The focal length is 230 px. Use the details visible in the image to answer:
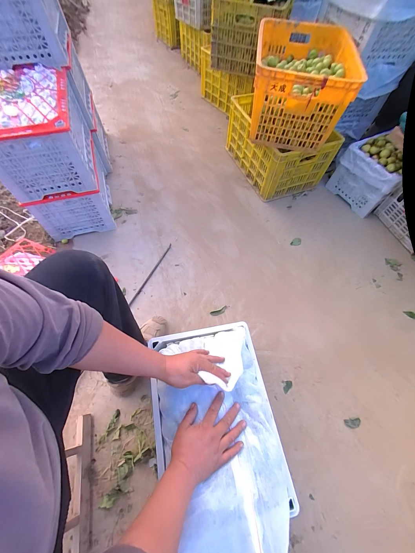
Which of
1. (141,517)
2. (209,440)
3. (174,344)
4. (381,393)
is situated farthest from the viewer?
(381,393)

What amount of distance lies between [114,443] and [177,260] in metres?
0.671

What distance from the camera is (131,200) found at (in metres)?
1.147

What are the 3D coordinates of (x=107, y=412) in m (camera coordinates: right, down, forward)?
(-0.321, 0.436, 0.726)

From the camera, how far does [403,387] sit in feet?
2.499

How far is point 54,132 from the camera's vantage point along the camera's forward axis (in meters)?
0.675

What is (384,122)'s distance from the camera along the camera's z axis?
1.129 metres

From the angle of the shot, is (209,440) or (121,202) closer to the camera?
(209,440)

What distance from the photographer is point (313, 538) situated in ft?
1.950

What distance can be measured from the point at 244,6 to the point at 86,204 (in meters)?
1.193

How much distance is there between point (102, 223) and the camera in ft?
3.328

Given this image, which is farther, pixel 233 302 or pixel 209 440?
pixel 233 302

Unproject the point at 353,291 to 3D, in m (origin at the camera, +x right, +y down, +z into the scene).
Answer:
(0.570, 0.059, 0.883)

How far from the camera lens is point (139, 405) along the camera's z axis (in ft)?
2.409

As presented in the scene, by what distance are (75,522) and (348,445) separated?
2.581 ft

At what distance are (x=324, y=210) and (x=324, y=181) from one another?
0.725 ft

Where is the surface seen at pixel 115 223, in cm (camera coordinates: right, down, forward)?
(-42.4, -24.4, 104.4)

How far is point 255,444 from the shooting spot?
0.495 metres

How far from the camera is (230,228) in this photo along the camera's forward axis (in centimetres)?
107.9

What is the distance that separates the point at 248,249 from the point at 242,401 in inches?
26.04

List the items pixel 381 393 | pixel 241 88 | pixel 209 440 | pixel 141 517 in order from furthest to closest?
pixel 241 88
pixel 381 393
pixel 209 440
pixel 141 517

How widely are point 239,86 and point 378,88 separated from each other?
2.337ft

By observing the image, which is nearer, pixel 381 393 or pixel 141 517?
pixel 141 517
